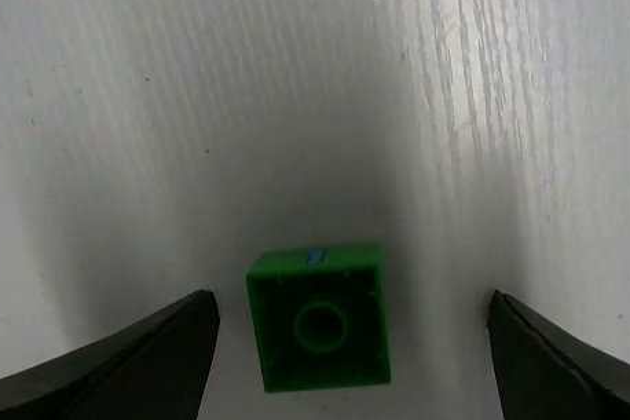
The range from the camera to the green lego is 5 inches.
